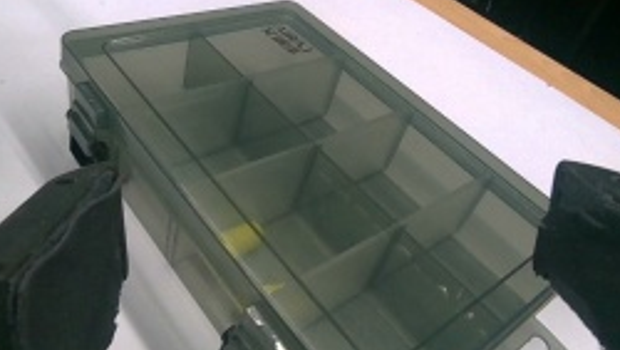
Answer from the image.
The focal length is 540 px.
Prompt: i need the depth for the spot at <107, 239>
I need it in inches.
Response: 3.2 in.

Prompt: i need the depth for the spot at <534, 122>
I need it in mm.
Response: 365 mm.

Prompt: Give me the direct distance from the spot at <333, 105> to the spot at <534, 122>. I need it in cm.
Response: 15.6 cm.

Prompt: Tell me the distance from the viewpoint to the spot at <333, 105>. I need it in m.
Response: 0.291 m.

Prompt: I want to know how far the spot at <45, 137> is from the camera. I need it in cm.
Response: 24.2 cm.

